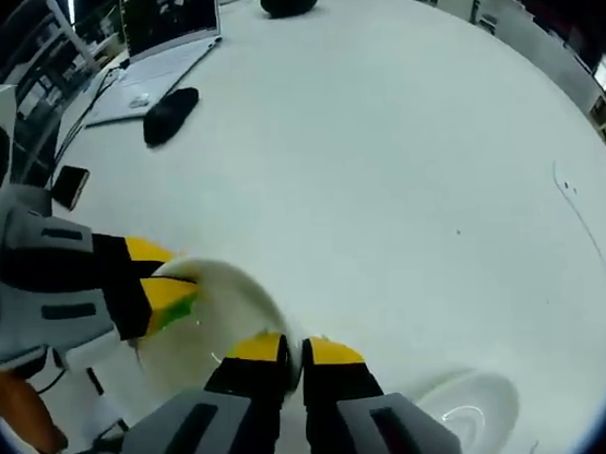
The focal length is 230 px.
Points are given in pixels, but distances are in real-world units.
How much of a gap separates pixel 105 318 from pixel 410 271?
190 millimetres

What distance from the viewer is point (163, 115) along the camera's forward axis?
0.228 m

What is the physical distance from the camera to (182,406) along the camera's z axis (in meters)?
0.044

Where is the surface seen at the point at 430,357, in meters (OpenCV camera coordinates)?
(0.098, 0.098, 0.134)

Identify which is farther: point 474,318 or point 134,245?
point 474,318

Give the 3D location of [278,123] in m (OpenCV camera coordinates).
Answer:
(-0.025, -0.109, 0.225)

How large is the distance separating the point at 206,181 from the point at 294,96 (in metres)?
0.141

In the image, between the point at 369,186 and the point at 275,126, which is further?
the point at 275,126

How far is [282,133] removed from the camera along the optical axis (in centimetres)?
21.9

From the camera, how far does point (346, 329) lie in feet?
0.498

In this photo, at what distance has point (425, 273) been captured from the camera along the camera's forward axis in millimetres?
158

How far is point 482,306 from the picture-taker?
0.140 meters

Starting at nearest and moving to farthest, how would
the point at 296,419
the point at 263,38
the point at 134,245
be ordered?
the point at 134,245, the point at 296,419, the point at 263,38

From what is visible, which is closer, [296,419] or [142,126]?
[296,419]

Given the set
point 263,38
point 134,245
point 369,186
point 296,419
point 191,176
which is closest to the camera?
point 134,245

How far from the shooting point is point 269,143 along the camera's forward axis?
21.7cm

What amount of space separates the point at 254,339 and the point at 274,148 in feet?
0.574

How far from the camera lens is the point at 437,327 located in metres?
0.142

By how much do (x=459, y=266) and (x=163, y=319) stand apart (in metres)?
0.207

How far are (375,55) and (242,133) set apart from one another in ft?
0.783

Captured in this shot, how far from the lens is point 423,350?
5.41 inches

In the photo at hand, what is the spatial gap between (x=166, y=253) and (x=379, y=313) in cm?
15.0

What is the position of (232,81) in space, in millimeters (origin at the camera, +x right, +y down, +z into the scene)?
(-99, -209, 271)
